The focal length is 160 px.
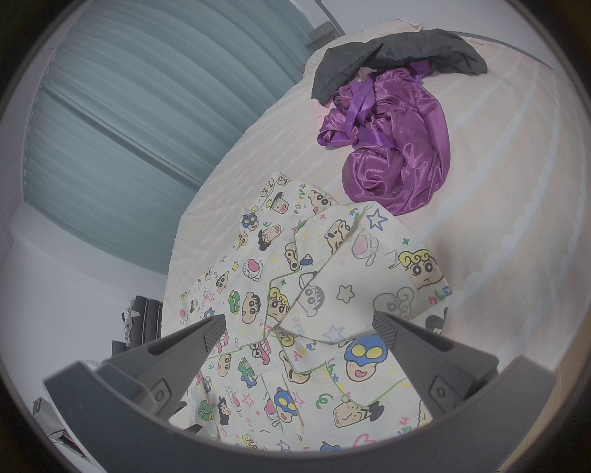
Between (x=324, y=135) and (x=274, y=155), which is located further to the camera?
(x=274, y=155)

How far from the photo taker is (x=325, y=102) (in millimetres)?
276

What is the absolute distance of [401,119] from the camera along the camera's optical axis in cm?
17.5

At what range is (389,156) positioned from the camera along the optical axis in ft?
0.585

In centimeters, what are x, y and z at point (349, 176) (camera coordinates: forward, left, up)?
(20.1, -7.3, 8.1)

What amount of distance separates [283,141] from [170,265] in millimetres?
1016

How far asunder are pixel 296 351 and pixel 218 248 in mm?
371

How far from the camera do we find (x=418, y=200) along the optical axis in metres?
0.155

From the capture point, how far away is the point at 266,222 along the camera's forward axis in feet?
1.043

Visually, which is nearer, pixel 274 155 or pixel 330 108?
pixel 330 108

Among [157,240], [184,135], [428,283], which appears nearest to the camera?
[428,283]

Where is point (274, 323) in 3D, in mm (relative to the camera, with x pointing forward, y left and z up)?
(207, 30, -121)

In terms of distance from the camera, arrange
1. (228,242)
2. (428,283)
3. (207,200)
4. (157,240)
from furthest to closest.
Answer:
1. (157,240)
2. (207,200)
3. (228,242)
4. (428,283)

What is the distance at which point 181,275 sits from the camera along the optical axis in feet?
1.980

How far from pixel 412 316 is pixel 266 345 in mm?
196

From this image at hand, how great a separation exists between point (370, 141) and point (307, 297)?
0.764 ft

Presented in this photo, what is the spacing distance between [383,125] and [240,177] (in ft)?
1.678

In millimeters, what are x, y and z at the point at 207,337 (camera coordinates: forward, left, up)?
(69, 47, -53)

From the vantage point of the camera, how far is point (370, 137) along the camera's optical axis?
189 mm

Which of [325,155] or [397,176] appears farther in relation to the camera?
[325,155]

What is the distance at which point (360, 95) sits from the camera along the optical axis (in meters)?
0.205

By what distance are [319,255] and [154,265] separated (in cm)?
259.5

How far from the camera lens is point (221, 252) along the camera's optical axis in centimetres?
42.0
